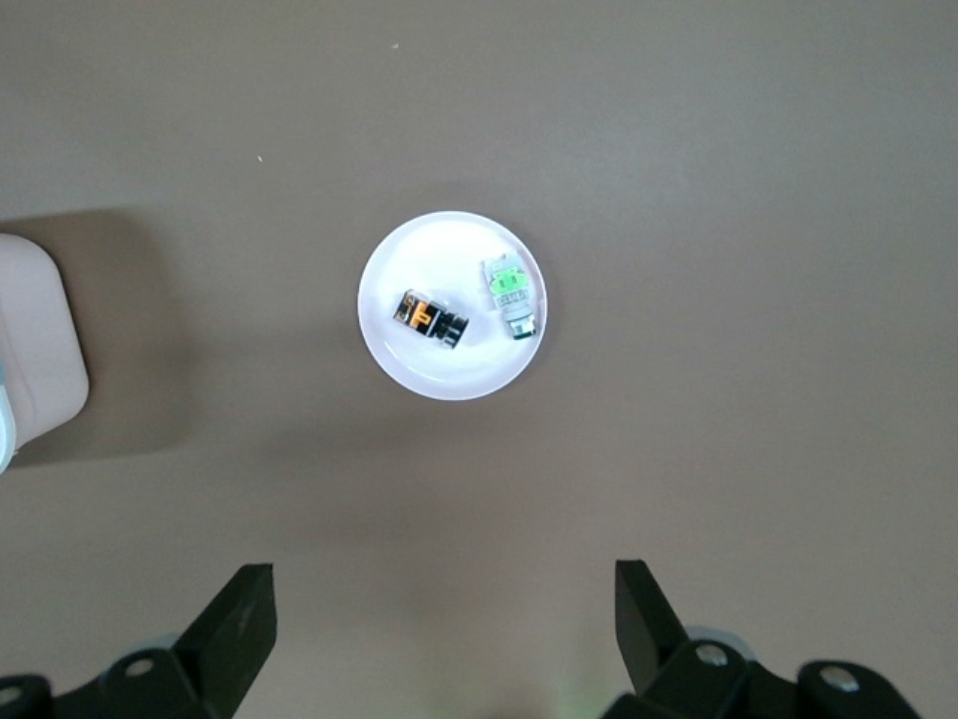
Input: Distance of the small pink plate near column 449, row 252 from the gripper fingertips?
Output: roughly 0.438 m
Input: Distance of the orange switch near column 430, row 319 from the gripper fingertips?
Output: roughly 0.399 m
